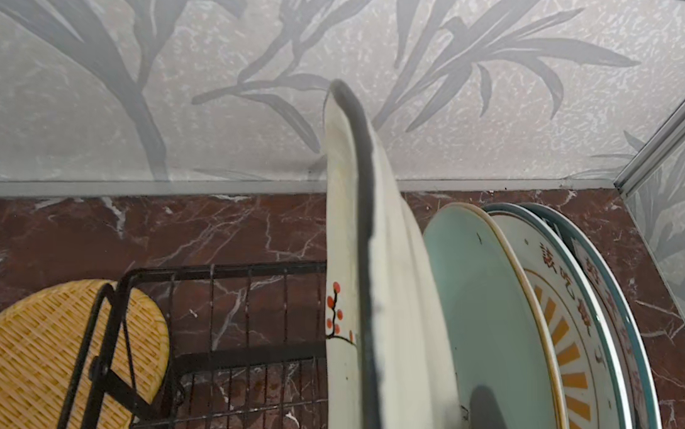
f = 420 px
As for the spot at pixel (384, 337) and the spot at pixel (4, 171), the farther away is the spot at pixel (4, 171).
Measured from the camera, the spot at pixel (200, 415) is 508 millimeters away.
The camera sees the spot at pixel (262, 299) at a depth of 578 millimeters.
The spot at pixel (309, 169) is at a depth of 679 millimeters.
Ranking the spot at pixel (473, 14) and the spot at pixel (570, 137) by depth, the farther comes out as the spot at pixel (570, 137).
